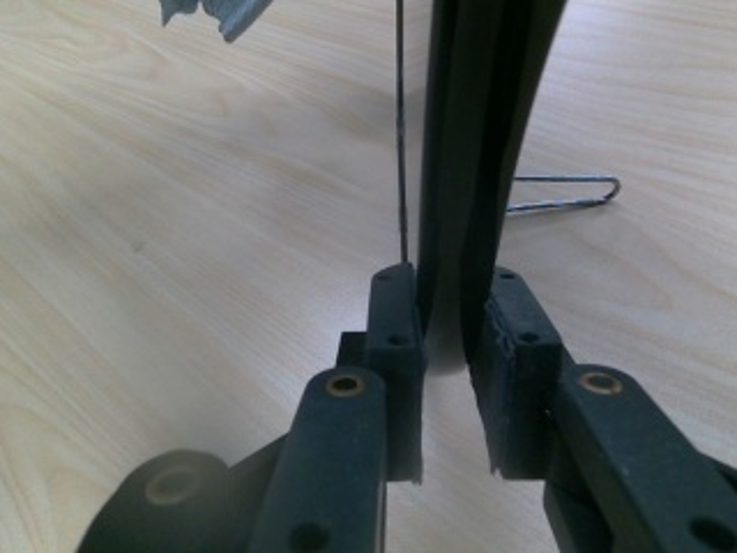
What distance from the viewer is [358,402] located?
0.223 ft

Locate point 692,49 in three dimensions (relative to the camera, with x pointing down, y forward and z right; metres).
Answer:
(-0.110, 0.232, 0.157)

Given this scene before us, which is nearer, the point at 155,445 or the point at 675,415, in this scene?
the point at 675,415

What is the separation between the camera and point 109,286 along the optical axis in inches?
8.94

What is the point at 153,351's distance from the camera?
0.20 metres

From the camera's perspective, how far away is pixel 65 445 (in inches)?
7.31

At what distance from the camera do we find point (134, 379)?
0.20 metres

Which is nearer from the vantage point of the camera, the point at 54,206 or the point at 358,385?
the point at 358,385

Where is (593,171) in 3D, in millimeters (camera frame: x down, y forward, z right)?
(-44, 203, 94)

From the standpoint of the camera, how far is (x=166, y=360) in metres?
0.20

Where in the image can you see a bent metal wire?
(567, 197)

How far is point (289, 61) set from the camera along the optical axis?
0.987 ft

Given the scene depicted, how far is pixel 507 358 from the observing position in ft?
0.25

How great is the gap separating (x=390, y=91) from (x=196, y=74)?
0.433 feet

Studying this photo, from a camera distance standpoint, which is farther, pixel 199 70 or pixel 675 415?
pixel 199 70

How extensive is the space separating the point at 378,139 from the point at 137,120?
6.03 inches

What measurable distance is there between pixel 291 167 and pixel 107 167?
11.0 centimetres

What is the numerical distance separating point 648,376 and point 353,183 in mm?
143
